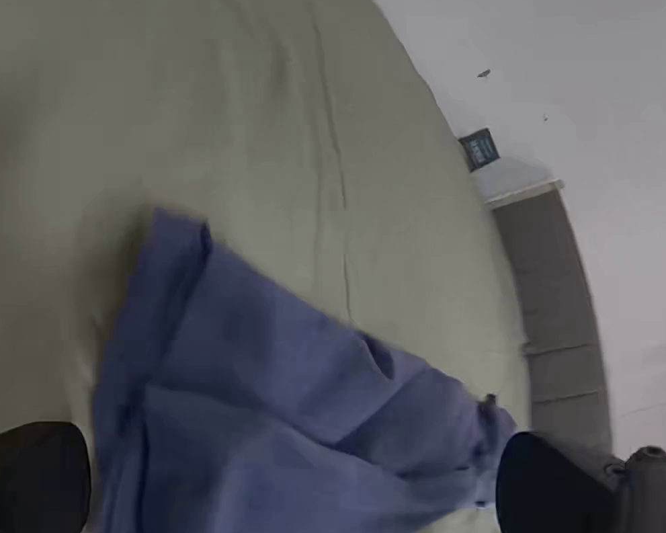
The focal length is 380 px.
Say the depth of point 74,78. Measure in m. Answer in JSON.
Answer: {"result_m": 0.129}
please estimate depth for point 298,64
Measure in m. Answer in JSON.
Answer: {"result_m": 0.323}
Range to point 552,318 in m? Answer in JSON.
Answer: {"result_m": 1.152}
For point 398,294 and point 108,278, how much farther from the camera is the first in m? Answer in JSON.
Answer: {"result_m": 0.246}
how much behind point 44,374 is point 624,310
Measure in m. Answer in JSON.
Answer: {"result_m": 2.115}
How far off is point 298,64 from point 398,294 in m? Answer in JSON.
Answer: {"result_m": 0.242}
